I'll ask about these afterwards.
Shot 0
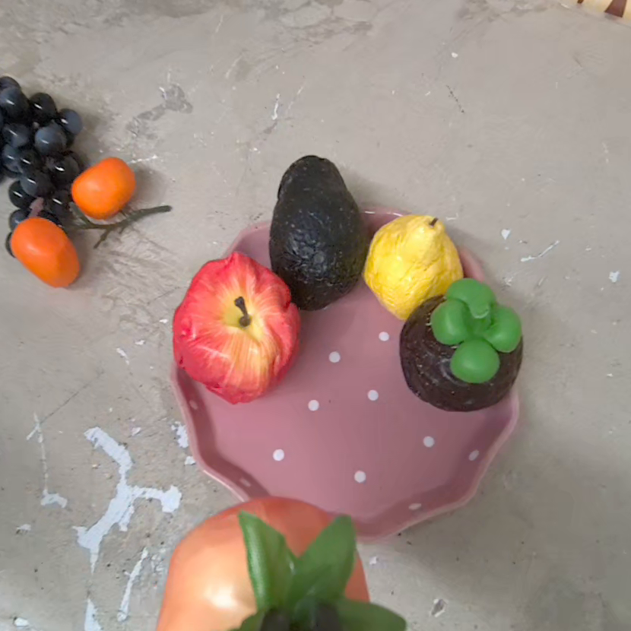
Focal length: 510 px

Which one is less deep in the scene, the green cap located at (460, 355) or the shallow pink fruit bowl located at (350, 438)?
the green cap
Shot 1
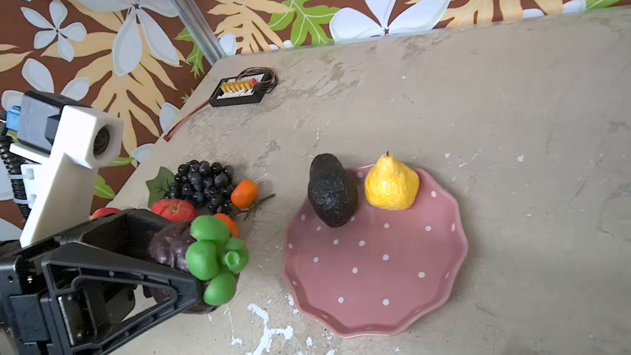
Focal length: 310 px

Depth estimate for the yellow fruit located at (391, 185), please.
~32.5 cm
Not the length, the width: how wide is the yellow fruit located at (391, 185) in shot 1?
~5.6 cm
